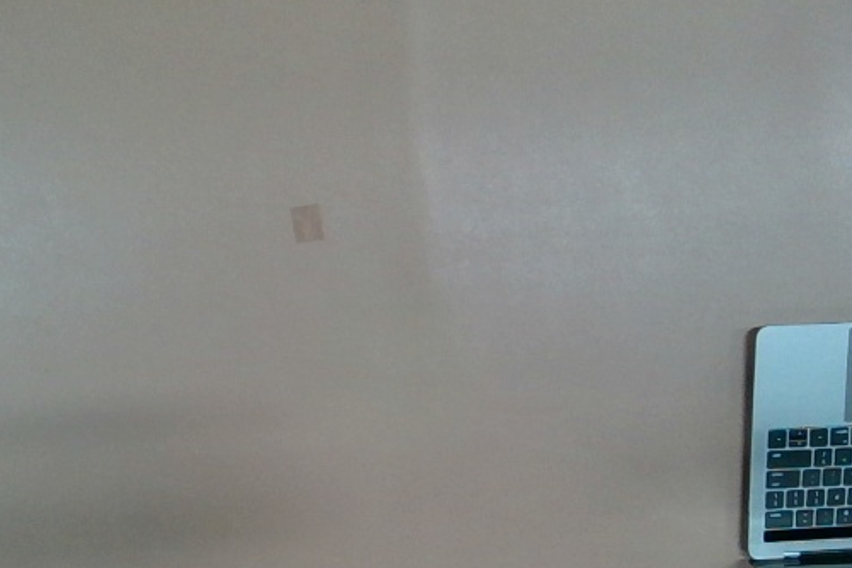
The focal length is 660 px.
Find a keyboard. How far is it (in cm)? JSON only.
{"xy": [839, 481], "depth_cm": 58.2}
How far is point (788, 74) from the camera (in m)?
0.542
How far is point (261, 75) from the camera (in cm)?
52.7
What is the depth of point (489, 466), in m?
0.573
